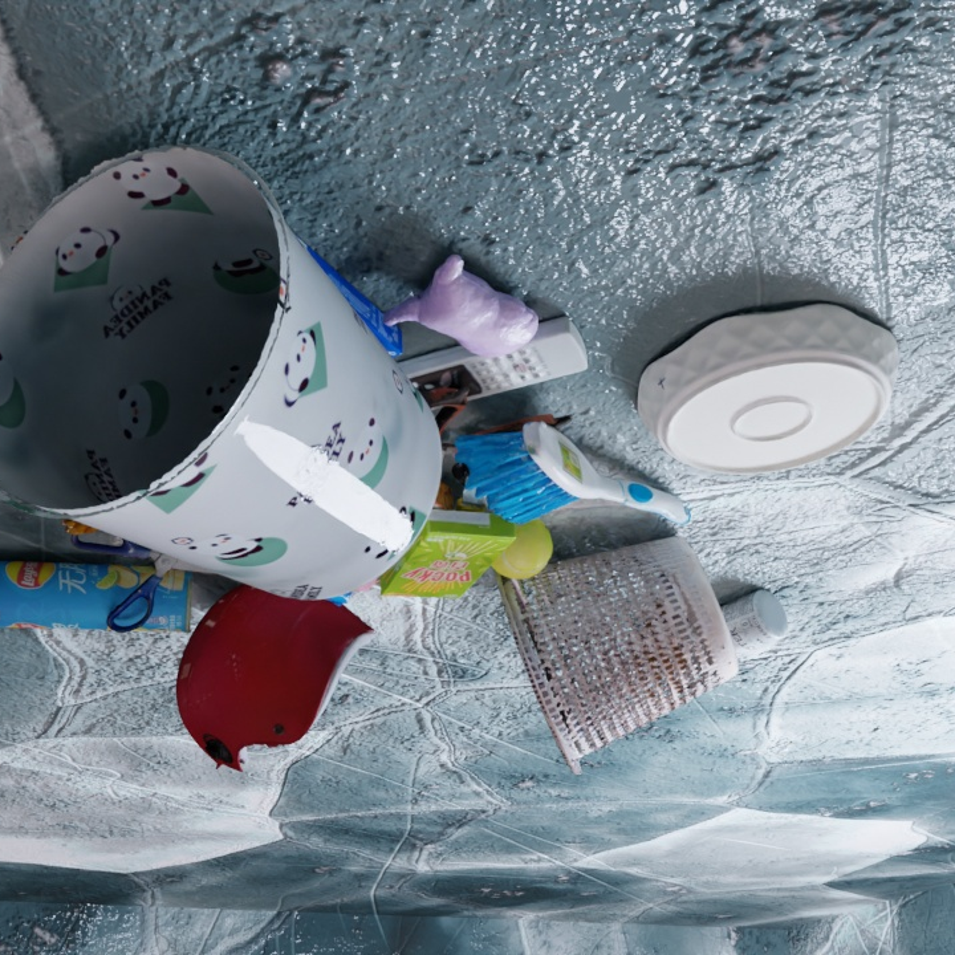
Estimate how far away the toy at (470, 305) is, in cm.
87.8
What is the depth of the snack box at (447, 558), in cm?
114.7
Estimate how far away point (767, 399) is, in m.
0.962
